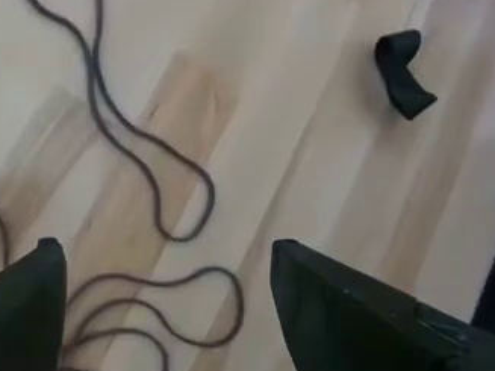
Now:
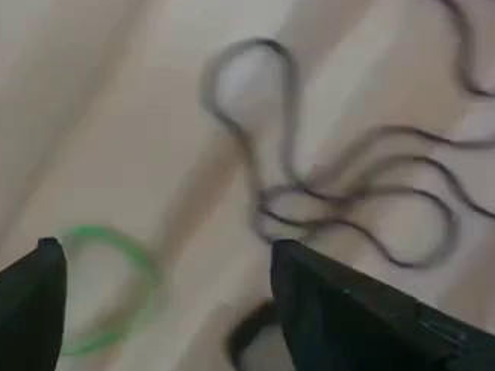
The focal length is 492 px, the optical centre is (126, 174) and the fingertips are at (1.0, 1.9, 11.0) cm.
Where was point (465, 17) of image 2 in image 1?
[154, 176]
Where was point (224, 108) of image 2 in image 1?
out of view
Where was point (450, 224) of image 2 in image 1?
[163, 356]
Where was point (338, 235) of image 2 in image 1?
out of view
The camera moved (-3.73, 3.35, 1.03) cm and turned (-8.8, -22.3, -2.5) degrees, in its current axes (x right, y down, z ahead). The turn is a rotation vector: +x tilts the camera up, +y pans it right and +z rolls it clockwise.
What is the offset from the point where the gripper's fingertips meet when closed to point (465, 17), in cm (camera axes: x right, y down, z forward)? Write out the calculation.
In image 1: (154, 176)
Lens distortion: small
Without the rotation = (154, 176) rotated by (8.8, 22.3, 2.5) degrees = (365, 101)
Parallax in x = 365 - 465 = -100 px
Pixels from centre = 365 - 126 = 239 px
Depth = (focal length * move right - pixels from centre * move ahead) / parallax = (492 * (-3.73) - 239 * 1.03) / (-100) = (-1835.16 - 246.17) / (-100) = -2081.33 / (-100) = 20.8 cm
Right of the camera ~ 14.5 cm
Down from the camera ~ -6.7 cm
From the fingertips = (right, down, depth) - fingertips = (14.5, -6.7, 20.8) - (1.0, 1.9, 11.0) = (13.5, -8.6, 9.8) cm
Between the fingers? no
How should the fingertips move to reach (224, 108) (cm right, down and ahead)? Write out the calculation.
In image 1: out of view, so can't triangulate
Depth by eye ~ 20.5 cm
Right of the camera = (x - centre x) * depth / focal length = (224 - 126) * 20.5 / 492 = 4.1 cm
Down from the camera = (y - centre y) * depth / focal length = (108 - 174) * 20.5 / 492 = -2.8 cm
From the fingertips = (right, down, depth) - fingertips = (4.1, -2.8, 20.5) - (1.0, 1.9, 11.0) = (3.1, -4.7, 9.5) cm
Between the fingers? no
